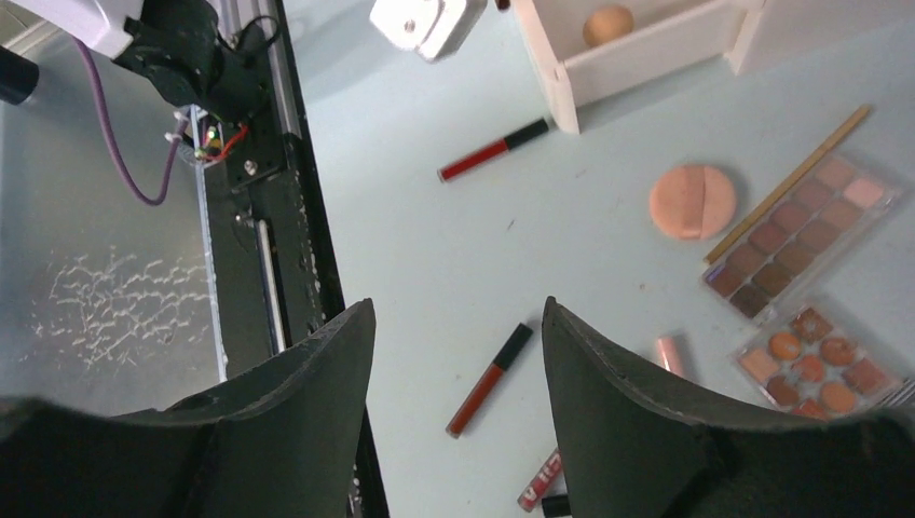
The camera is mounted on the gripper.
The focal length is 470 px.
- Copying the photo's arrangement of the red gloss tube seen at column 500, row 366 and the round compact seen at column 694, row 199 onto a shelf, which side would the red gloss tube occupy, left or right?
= left
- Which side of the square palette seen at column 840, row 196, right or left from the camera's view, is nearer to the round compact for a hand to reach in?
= left
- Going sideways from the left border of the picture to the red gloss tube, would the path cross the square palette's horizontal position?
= no
